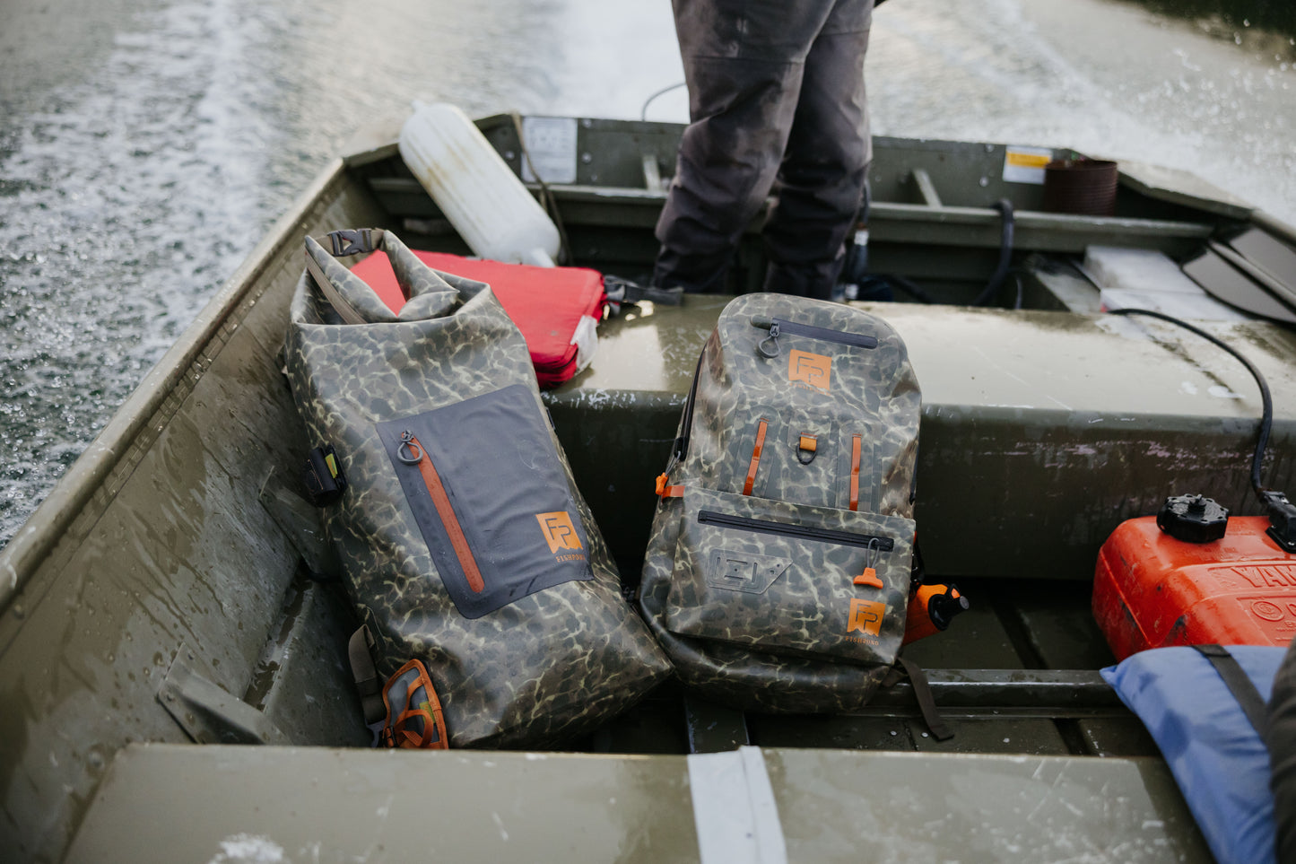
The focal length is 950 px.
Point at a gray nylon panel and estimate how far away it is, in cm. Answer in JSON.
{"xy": [494, 496], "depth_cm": 100.2}
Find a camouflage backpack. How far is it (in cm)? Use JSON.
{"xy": [460, 502], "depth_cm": 98.6}
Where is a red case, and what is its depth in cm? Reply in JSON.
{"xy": [520, 297], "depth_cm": 135.0}
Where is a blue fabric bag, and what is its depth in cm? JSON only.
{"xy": [1208, 741], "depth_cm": 79.6}
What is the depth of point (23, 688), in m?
0.75
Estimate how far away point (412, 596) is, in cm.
96.2
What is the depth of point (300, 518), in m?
1.12
